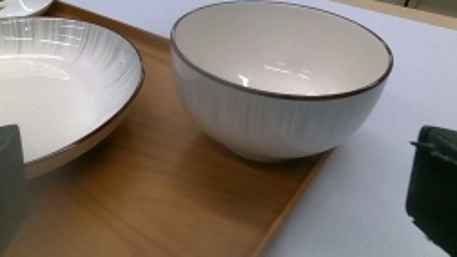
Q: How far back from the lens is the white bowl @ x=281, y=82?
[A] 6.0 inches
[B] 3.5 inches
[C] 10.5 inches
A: C
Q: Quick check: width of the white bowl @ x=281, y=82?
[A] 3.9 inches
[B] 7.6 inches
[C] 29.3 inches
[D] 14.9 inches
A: A
